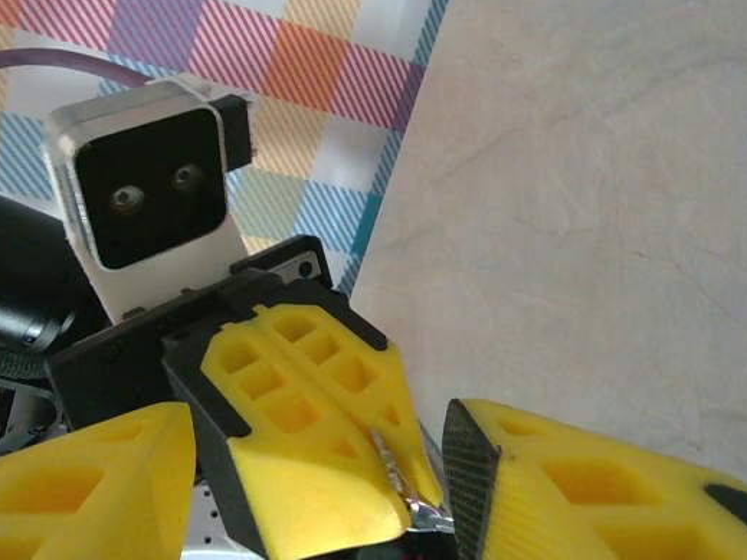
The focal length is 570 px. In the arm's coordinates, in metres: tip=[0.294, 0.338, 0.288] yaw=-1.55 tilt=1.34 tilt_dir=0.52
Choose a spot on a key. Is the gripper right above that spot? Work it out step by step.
Key: pixel (392, 465)
Where the gripper would land: right of the image
Offset right in the image ≈ -0.020 m
Offset up in the image ≈ -0.002 m
Image right, in the arm's axes = (cos(yaw), sin(yaw)) = (cos(-1.55), sin(-1.55)) = (0.021, -1.000)
Image up, in the arm's axes = (-sin(yaw), cos(yaw)) = (1.000, 0.021)
Move = offset right × image right + offset up × image up = -0.020 × (0.021, -1.000) + (-0.002) × (1.000, 0.021) = (-0.002, 0.020) m
New position = tip + move = (0.294, 0.338) + (-0.002, 0.020) = (0.292, 0.358) m
Length of the move = √((-0.002)² + 0.020²) = 0.02010 m
Lined up (within 0.02 m)? 0.02010 ≥ 0.02, so no
